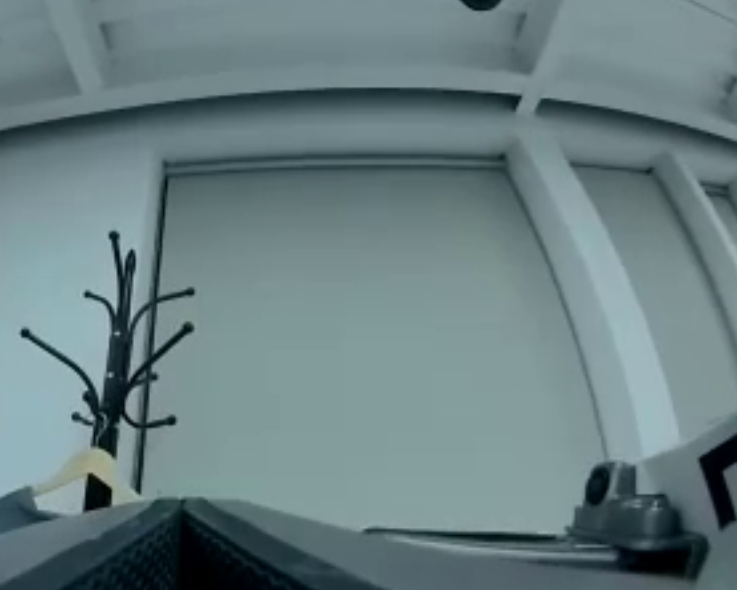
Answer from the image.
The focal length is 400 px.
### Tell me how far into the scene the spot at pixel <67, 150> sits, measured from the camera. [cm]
That's 135.5 centimeters.

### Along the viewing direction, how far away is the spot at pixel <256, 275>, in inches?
The depth is 56.9 inches.

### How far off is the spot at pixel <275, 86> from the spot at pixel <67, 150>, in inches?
Close to 37.6 inches.

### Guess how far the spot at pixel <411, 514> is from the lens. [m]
Somewhere near 1.185 meters.

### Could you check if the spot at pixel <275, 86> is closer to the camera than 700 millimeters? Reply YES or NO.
NO

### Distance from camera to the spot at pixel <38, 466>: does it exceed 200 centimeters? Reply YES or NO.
NO

